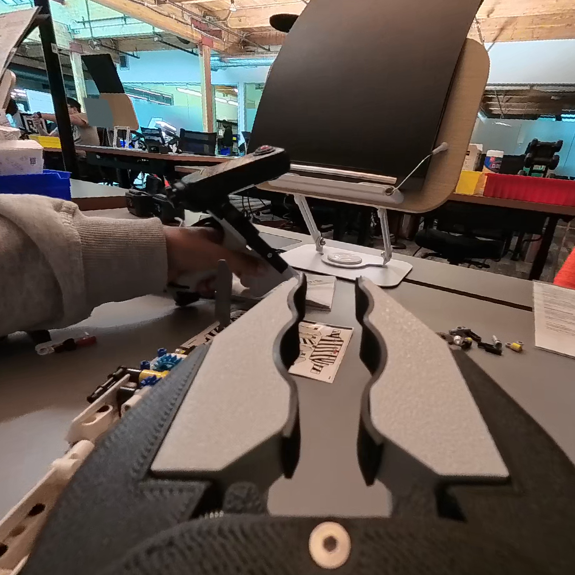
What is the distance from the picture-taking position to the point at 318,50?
55.5 cm

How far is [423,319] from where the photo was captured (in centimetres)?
40.4

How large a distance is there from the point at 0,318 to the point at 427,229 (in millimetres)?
2262

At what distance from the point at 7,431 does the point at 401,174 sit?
45.4 cm

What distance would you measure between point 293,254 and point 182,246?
29.8 cm

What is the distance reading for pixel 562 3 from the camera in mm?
4655

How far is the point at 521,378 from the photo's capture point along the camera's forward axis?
11.52 inches

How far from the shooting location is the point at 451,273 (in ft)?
1.935

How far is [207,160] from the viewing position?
9.037 feet

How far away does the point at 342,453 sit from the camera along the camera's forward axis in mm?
213

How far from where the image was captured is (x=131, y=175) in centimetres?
341.7

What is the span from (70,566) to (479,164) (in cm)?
222.6

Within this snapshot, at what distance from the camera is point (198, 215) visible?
932 mm

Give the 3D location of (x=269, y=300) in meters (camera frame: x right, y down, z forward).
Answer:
(-0.005, 0.005, 0.116)

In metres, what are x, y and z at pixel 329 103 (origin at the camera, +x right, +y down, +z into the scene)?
(0.066, -0.270, 0.519)

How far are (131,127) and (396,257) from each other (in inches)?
108.78

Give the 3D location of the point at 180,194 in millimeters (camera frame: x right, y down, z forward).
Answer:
(-101, -90, 359)
